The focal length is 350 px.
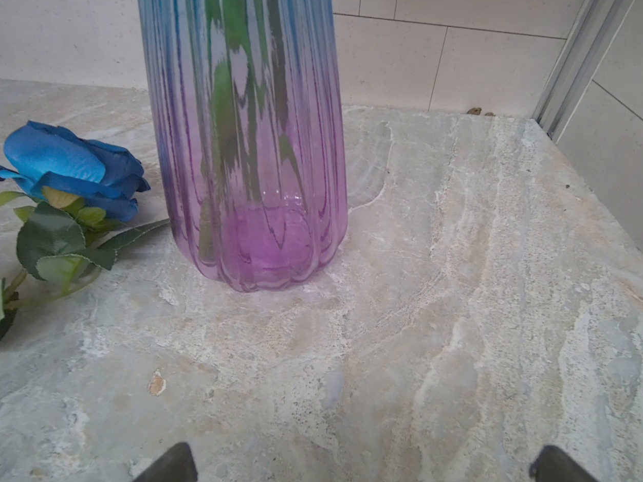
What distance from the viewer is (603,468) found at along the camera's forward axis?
0.146 meters

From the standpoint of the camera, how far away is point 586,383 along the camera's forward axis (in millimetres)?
175

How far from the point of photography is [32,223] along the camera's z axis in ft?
0.705

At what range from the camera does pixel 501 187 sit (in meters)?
0.302

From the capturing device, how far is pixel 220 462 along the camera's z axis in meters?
0.156

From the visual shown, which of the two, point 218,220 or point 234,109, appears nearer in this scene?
point 234,109

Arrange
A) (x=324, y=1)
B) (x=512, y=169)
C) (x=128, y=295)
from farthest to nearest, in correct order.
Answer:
(x=512, y=169), (x=128, y=295), (x=324, y=1)

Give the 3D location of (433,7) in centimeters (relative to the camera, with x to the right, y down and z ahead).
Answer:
(11.7, -22.4, 35.5)

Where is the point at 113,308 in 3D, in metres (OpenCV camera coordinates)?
(-0.116, 0.036, 0.213)

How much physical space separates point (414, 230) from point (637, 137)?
0.250 metres

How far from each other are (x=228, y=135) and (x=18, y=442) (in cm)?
15.4

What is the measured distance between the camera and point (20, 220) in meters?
0.238

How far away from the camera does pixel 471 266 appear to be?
0.774 ft

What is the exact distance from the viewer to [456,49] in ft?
1.239

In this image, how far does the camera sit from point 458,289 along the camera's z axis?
0.726 feet

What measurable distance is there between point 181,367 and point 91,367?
0.043 meters

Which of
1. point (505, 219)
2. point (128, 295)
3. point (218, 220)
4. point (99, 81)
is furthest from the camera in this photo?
point (99, 81)

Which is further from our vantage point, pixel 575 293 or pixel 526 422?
pixel 575 293

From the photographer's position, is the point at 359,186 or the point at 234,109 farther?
the point at 359,186

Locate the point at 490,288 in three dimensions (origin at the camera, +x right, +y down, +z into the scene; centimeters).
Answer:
(11.7, 3.0, 22.2)

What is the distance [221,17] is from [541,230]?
0.851 feet

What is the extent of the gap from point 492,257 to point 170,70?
0.221m

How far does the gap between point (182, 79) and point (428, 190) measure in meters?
0.207
